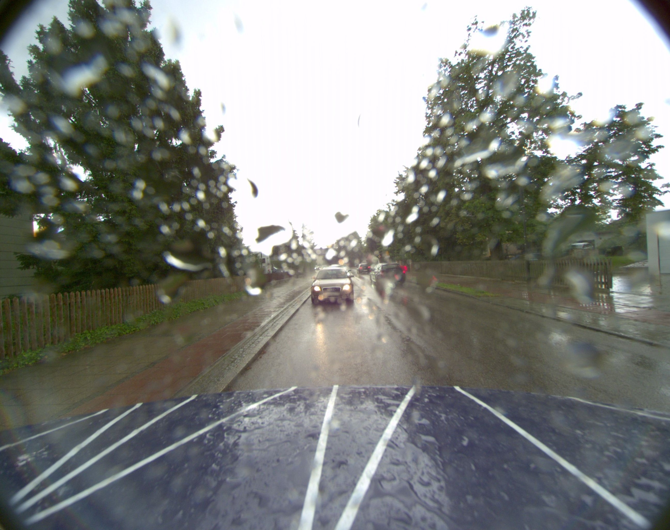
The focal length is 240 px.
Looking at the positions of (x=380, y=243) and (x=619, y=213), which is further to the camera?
(x=380, y=243)

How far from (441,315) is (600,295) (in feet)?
18.3

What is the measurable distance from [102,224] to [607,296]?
15184 millimetres

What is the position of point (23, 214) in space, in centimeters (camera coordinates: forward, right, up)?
(612, -815, 139)

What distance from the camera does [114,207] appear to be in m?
5.82

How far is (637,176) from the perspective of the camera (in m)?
11.5

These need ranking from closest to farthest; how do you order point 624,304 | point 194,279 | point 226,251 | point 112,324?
point 112,324 → point 624,304 → point 194,279 → point 226,251

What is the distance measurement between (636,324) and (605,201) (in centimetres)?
1367

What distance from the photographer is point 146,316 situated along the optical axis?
6330 millimetres

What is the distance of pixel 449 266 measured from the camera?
17903 mm

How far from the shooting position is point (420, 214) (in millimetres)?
20118

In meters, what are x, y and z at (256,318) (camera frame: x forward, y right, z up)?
(7.31, -2.47, -1.57)

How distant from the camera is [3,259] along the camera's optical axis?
23.7 feet

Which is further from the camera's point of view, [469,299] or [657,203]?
[657,203]

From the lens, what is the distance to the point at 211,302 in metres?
9.15

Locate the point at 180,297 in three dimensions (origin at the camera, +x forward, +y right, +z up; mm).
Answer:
(7597, -5029, -958)

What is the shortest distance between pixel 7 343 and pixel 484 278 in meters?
17.1

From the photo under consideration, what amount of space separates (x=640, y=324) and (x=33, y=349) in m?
11.6

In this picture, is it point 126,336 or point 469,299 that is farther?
point 469,299

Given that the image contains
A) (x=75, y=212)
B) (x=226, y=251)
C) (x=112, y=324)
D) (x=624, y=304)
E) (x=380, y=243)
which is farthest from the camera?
(x=380, y=243)

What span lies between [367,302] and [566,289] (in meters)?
7.51

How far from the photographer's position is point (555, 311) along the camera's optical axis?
6.63 meters

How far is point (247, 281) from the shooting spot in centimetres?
1328
